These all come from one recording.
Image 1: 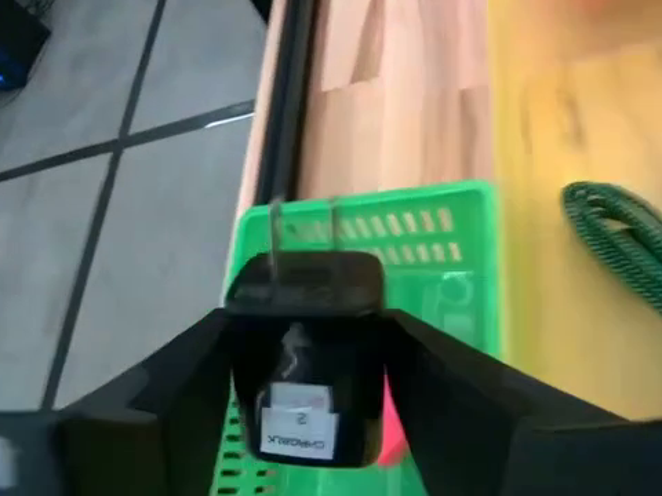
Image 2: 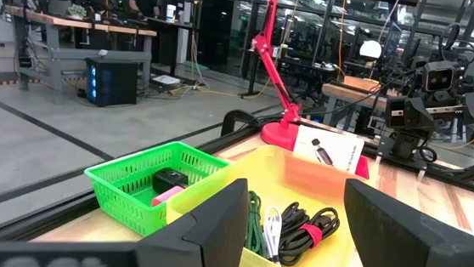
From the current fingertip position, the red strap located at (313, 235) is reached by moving 3.9 cm right, 16.8 cm down and 18.5 cm forward.
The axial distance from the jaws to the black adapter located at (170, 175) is 25.4 cm.
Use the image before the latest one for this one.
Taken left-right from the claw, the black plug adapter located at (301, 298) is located 0.4 cm left.
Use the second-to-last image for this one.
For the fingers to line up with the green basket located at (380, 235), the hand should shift 4.0 cm right.
